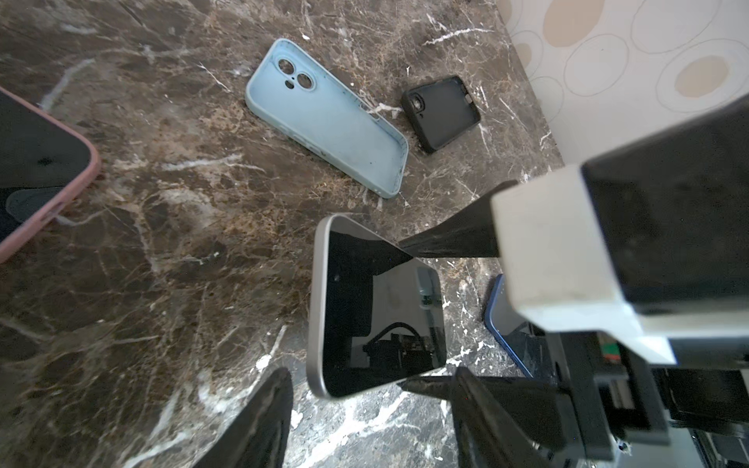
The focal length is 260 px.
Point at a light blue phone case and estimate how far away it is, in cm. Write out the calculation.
Pixel: (321, 116)
Edge pixels: (258, 67), (404, 165)
Apparent size = √((404 − 258)² + (165 − 67)²) = 176 px
Actual size ≈ 15.4 cm
Depth = focal length × actual size / apparent size = 260 × 15.4 / 176 = 22.8 cm
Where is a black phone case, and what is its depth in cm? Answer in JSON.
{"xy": [448, 114], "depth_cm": 34.8}
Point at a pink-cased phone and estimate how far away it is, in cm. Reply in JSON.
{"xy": [74, 187], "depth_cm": 13.1}
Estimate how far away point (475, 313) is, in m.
0.29
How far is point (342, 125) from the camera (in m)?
0.25
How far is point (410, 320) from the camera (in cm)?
16.1
